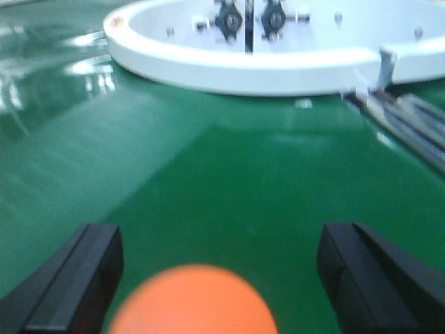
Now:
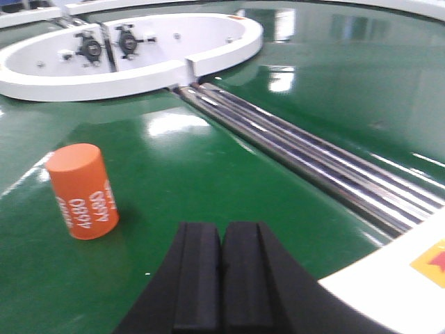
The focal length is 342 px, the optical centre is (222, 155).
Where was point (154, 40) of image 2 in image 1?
[308, 19]
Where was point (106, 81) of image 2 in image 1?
[256, 67]
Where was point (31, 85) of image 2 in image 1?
[151, 56]
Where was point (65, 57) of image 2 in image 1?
[197, 26]
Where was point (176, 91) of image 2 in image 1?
[352, 99]
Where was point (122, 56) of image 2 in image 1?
[262, 37]
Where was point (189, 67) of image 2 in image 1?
[381, 64]
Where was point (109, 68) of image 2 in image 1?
[244, 50]
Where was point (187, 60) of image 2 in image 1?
[381, 54]
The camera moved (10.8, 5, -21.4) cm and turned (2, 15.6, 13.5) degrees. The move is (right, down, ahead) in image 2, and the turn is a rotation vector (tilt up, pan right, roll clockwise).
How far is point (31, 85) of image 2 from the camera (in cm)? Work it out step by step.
Same point in image 1: (151, 56)
Lens distortion: small
Without the rotation = (151, 56) rotated by (-2, -15.6, -13.5) degrees = (24, 91)
Parallax in x = 24 − 31 = -7 px, too small to triangulate
Depth by eye ≈ 60.2 cm
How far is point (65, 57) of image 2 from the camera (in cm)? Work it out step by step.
Same point in image 1: (197, 26)
Lens distortion: small
Without the rotation = (197, 26) rotated by (-2, -15.6, -13.5) degrees = (70, 52)
Parallax in x = 70 − 65 = 5 px, too small to triangulate
Depth by eye ≈ 96.1 cm
